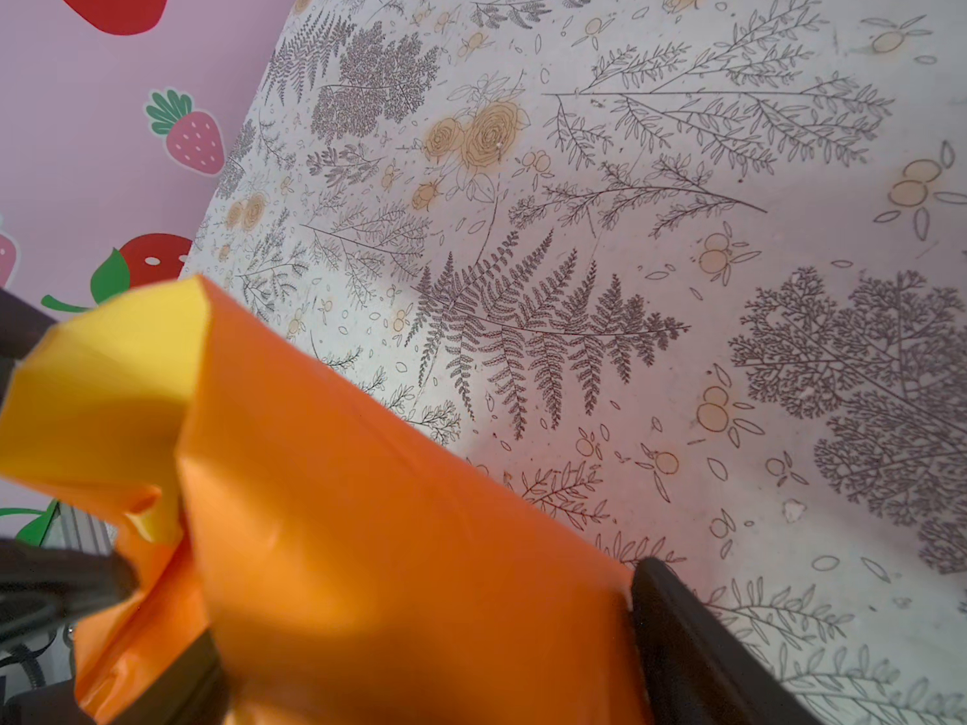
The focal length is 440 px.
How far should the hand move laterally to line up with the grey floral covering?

3.6 inches right

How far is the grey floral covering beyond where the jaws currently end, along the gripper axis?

5.4 inches

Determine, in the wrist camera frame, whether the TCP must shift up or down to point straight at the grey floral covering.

up

